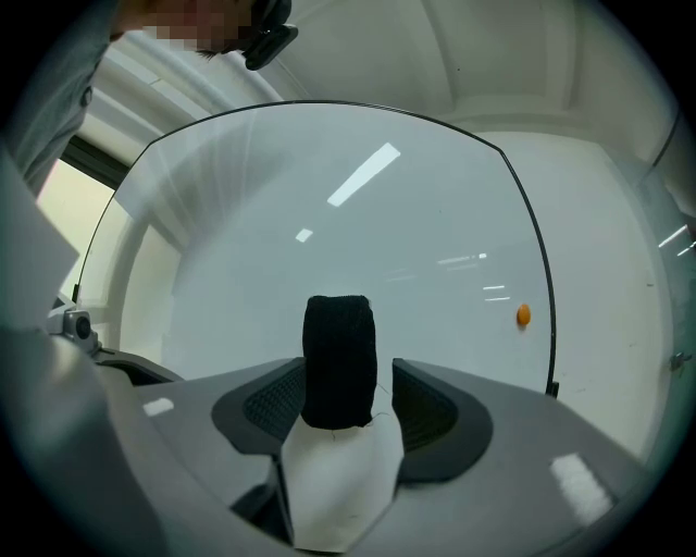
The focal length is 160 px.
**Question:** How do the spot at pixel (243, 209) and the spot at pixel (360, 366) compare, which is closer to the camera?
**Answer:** The spot at pixel (360, 366).

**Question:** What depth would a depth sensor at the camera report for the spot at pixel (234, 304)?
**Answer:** Approx. 15.2 centimeters.

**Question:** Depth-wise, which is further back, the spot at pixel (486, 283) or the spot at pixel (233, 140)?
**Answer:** The spot at pixel (233, 140).

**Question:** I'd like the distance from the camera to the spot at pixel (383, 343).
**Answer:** Approx. 15.4 centimeters.

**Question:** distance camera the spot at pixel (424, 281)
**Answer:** Approx. 17.4 centimeters.

